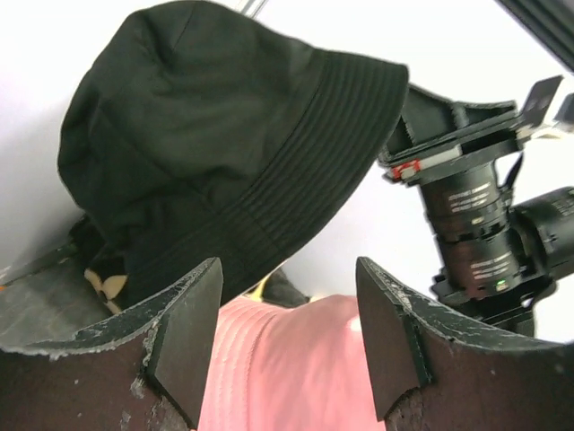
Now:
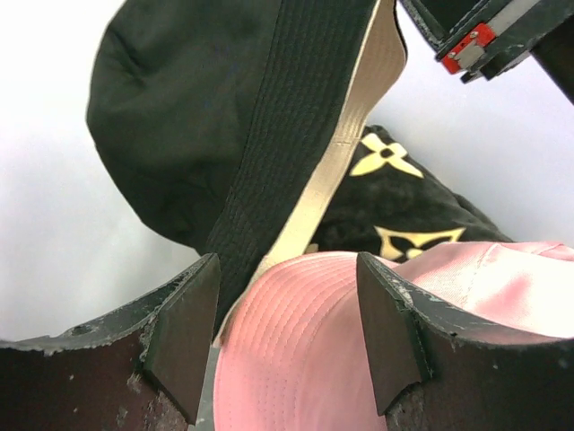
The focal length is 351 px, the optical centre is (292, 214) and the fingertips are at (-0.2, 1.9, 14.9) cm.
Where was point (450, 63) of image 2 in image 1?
[397, 173]
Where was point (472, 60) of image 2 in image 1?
[407, 176]
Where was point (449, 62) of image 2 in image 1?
[396, 172]
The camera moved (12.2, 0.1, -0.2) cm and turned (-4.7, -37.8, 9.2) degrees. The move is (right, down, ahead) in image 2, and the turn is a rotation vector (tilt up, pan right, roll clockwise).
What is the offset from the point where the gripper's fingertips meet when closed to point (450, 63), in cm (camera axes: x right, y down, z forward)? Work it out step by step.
Match in image 1: (397, 173)
Lens distortion: small
Without the rotation = (397, 173) rotated by (4.7, 37.8, -9.2) degrees = (769, 51)
Shift in x = 769 − 450 = 319 px
Pixels from centre = 769 − 292 = 477 px
Depth = (focal length × move right − pixels from centre × move ahead) / shift = (351 × 12.2 − 477 × (-0.2)) / 319 = (4282.2 − (-95.4)) / 319 = 4377.6 / 319 = 13.7 cm
Right of the camera = (x − centre x) × depth / focal length = (450 − 292) × 13.7 / 351 = 6.2 cm
Down from the camera = (y − centre y) × depth / focal length = (63 − 214) × 13.7 / 351 = -5.9 cm
From the fingertips = (right, down, depth) − fingertips = (6.2, -5.9, 13.7) − (-0.2, 1.9, 14.9) = (6.4, -7.8, -1.2) cm
Would closing now pinch that exact spot? no
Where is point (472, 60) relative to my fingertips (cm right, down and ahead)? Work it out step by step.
Match in image 1: (407, 176)
Lens distortion: small
Without the rotation = (407, 176) rotated by (4.7, 37.8, -9.2) degrees = (797, 49)
Shift in x = 797 − 472 = 325 px
Pixels from centre = 797 − 292 = 505 px
Depth = (focal length × move right − pixels from centre × move ahead) / shift = (351 × 12.2 − 505 × (-0.2)) / 325 = (4282.2 − (-101)) / 325 = 4383.2 / 325 = 13.5 cm
Right of the camera = (x − centre x) × depth / focal length = (472 − 292) × 13.5 / 351 = 6.9 cm
Down from the camera = (y − centre y) × depth / focal length = (60 − 214) × 13.5 / 351 = -5.9 cm
From the fingertips = (right, down, depth) − fingertips = (6.9, -5.9, 13.5) − (-0.2, 1.9, 14.9) = (7.1, -7.8, -1.4) cm
Would closing now pinch that exact spot? no
